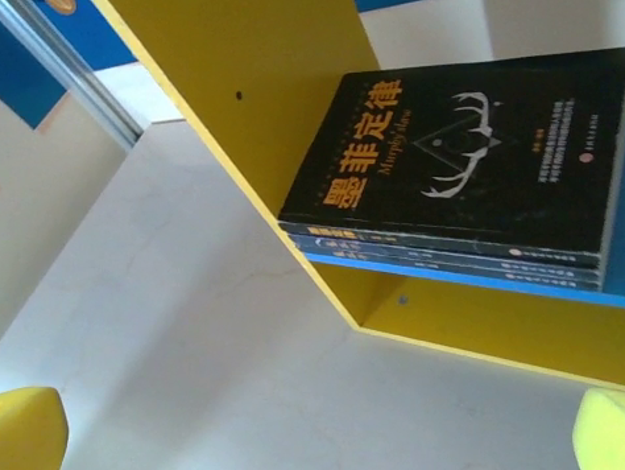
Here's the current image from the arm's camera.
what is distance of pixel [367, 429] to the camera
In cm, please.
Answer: about 44.8 centimeters
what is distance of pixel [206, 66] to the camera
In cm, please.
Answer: about 30.9 centimeters
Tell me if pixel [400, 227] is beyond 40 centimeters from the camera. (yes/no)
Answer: no
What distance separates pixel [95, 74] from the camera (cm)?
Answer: about 91.5 centimeters
